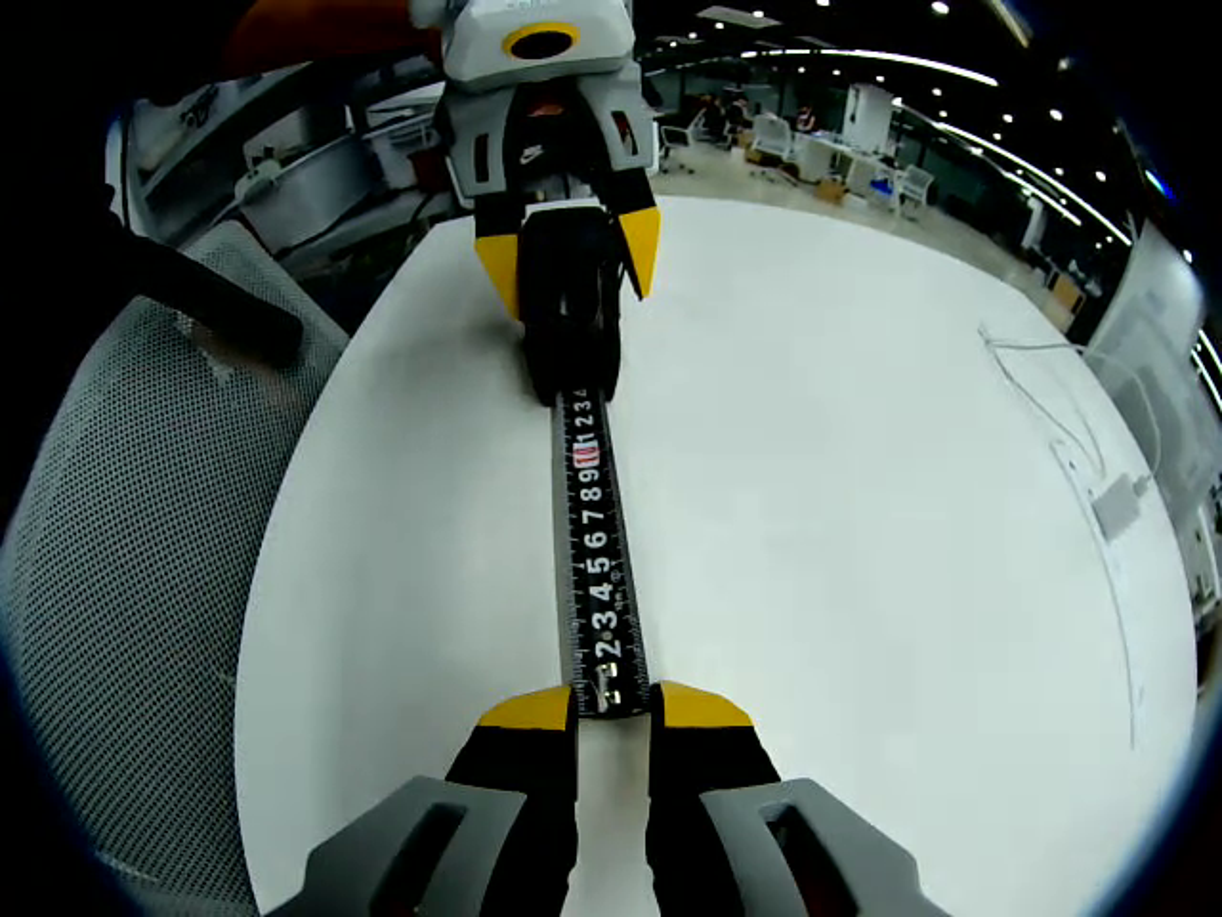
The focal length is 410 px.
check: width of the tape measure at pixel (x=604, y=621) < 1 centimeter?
No
